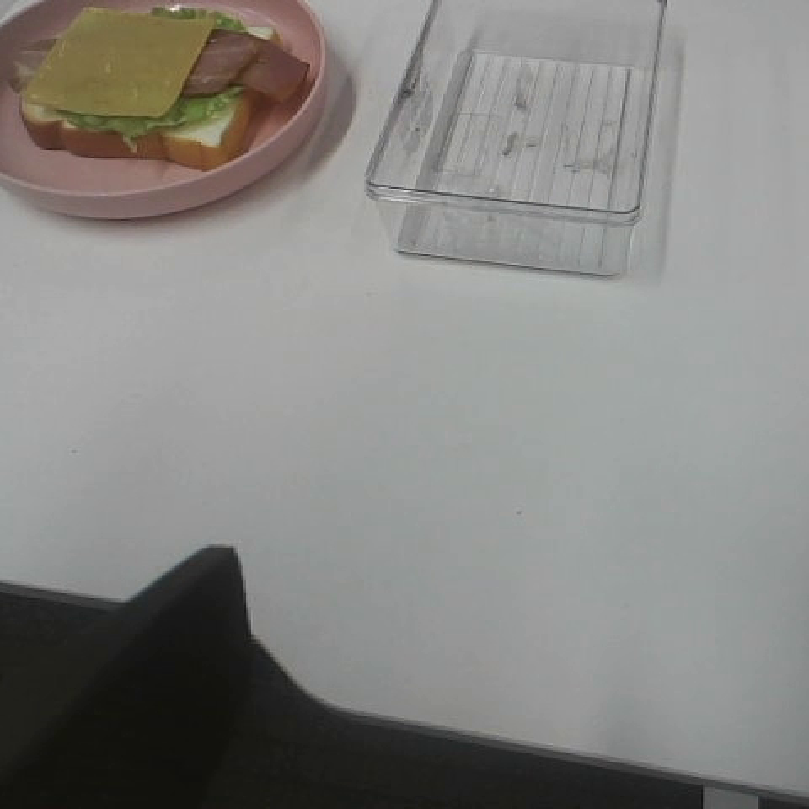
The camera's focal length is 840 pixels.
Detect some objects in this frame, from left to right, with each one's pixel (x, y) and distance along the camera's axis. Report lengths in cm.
1. sandwich: [184, 86]; 45.5 cm
2. clear plastic container: [516, 132]; 48.1 cm

